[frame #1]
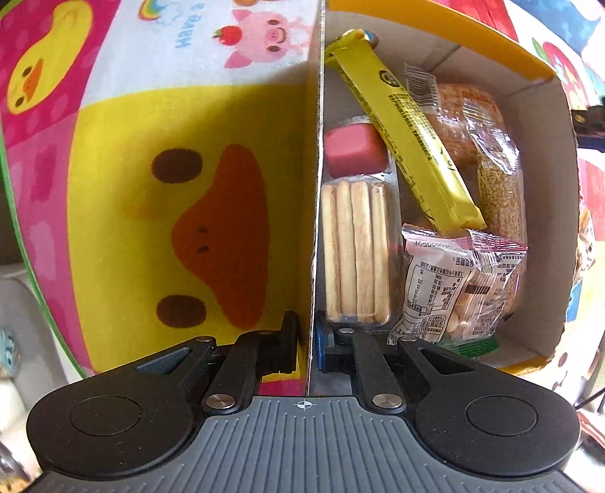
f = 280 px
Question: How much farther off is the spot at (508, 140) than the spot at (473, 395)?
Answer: About 75 mm.

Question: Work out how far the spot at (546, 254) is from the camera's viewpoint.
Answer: About 136 mm.

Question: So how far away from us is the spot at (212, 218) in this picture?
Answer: About 152 mm.

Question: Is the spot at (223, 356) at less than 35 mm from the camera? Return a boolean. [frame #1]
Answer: False

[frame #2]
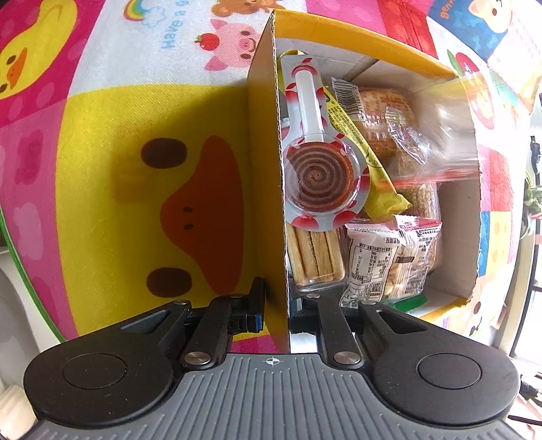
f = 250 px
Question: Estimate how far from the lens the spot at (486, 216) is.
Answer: About 258 mm.

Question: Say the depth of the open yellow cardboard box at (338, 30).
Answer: About 98 mm.

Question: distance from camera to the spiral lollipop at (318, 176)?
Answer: About 125 mm.

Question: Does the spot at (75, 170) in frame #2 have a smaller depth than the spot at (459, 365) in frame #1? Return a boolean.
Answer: False

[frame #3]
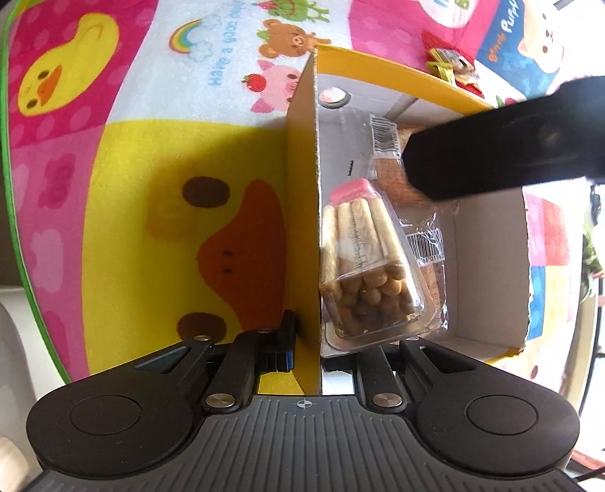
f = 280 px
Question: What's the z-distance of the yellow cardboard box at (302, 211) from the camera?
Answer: About 138 mm.

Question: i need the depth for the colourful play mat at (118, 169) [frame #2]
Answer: About 138 mm.

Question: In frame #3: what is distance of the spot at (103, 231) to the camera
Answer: About 152 mm.

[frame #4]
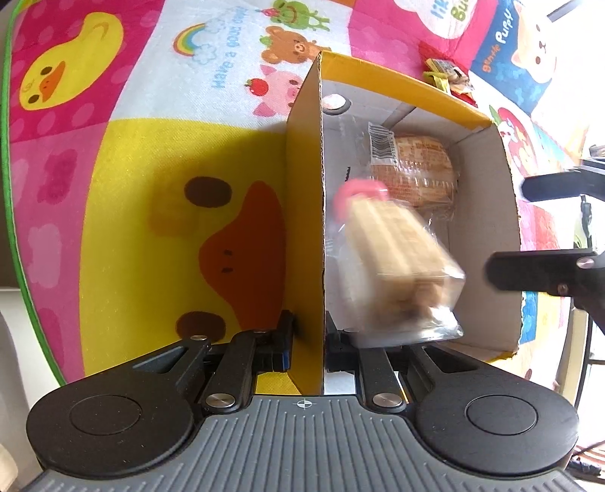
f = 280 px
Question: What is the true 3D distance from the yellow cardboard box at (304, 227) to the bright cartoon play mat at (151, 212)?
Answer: About 104 mm.

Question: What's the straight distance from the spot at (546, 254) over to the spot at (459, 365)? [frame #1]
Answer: About 136 mm.

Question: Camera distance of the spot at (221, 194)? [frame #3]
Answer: About 177 mm.

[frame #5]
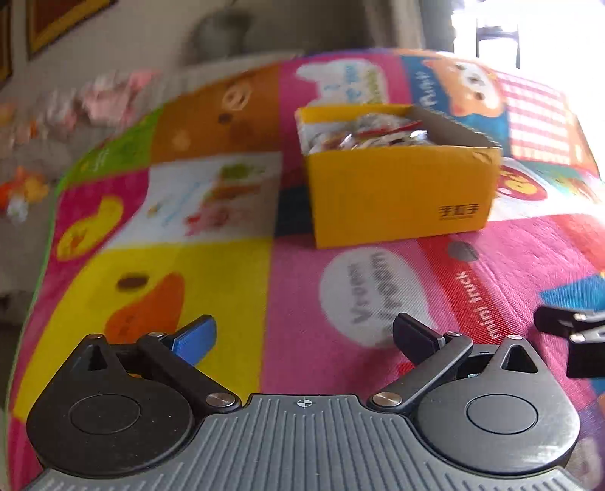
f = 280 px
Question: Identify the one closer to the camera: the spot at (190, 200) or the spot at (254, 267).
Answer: The spot at (254, 267).

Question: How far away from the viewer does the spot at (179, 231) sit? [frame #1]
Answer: About 149 mm.

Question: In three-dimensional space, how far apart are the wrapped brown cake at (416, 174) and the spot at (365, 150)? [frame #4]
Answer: About 43 mm.

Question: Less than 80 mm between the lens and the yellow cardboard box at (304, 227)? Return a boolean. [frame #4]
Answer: False

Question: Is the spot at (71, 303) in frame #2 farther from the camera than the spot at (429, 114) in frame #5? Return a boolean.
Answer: False

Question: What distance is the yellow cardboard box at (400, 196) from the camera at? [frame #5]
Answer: About 178 mm.

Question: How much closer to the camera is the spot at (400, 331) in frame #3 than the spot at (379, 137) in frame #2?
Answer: 54 mm.

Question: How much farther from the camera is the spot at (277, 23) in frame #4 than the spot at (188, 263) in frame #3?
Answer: 46 mm.

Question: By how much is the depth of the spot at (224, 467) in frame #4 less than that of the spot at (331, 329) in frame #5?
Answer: 110 mm.

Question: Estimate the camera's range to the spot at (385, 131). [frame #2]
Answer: About 147 mm.

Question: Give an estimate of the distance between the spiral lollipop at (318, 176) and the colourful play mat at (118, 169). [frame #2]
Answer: About 123 mm.

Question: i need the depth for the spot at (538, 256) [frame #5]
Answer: About 171 mm.

